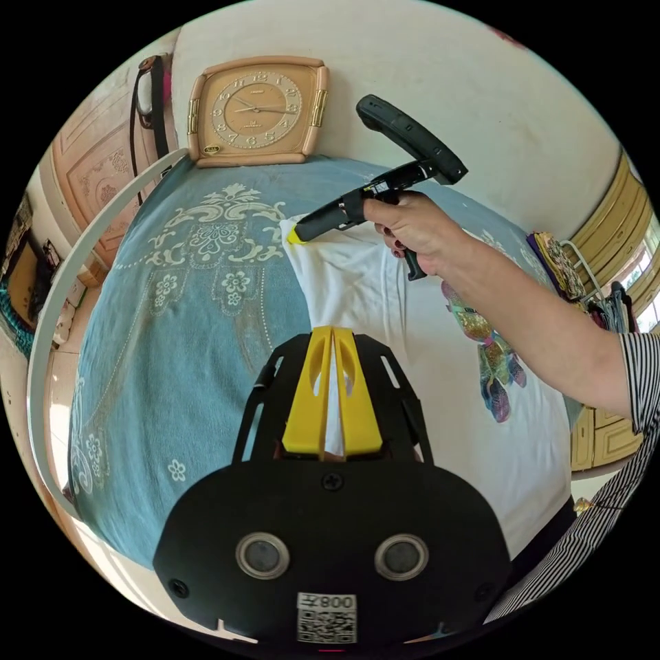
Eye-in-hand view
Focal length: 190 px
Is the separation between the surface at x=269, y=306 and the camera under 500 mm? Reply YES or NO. YES.
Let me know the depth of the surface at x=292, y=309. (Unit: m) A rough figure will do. 0.34
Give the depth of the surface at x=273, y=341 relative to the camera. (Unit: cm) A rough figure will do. 31
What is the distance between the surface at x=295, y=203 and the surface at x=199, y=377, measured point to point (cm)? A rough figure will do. 52
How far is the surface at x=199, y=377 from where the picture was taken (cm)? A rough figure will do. 26
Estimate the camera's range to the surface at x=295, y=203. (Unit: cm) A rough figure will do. 49
